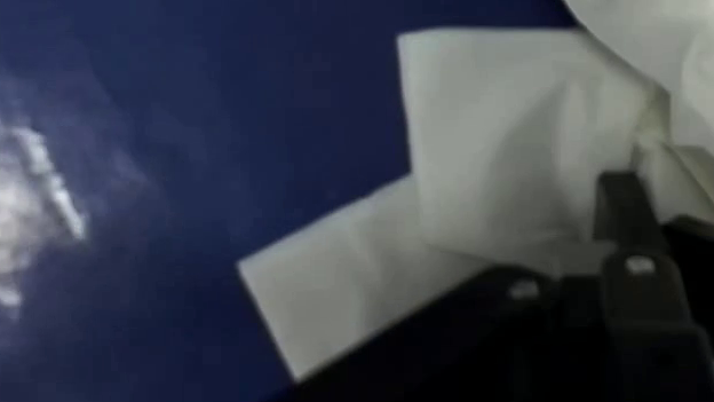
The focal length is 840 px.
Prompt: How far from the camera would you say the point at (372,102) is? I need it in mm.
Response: 165

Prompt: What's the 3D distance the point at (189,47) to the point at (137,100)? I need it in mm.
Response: 13

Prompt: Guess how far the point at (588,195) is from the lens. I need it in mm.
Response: 167

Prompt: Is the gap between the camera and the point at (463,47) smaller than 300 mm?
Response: yes

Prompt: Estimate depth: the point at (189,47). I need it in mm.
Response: 160

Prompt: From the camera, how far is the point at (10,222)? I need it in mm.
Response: 153

